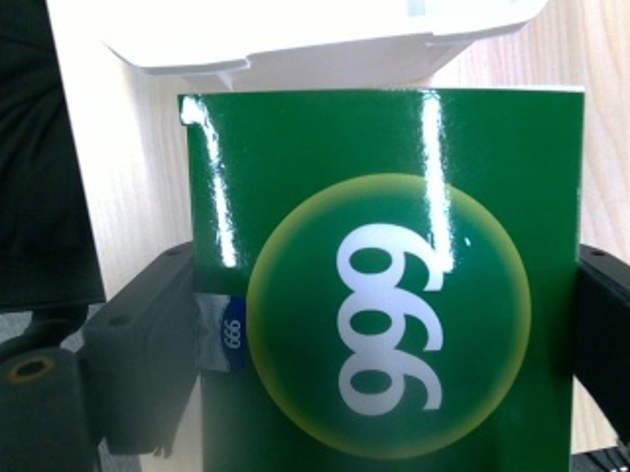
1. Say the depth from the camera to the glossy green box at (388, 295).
3.1 inches
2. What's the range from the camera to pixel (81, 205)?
14.7 inches
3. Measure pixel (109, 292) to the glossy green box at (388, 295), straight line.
10.6 inches
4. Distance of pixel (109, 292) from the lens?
11.7 inches
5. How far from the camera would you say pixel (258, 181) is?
3.1 inches
